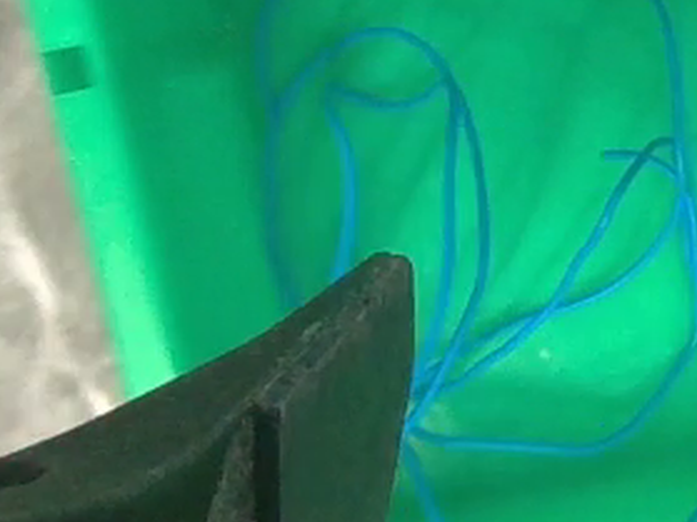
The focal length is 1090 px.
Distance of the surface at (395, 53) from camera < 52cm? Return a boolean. True
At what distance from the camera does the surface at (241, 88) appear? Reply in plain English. From the lens, the surface at (241, 88) is about 25.4cm away.
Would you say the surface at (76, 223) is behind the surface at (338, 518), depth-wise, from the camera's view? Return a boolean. True
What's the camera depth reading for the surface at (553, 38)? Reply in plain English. From the lens, the surface at (553, 38) is about 24.4cm away.
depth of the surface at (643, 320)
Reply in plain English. The surface at (643, 320) has a depth from the camera of 25.6cm.
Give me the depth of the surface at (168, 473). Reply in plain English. From the viewpoint of this photo, the surface at (168, 473) is 8.0cm away.
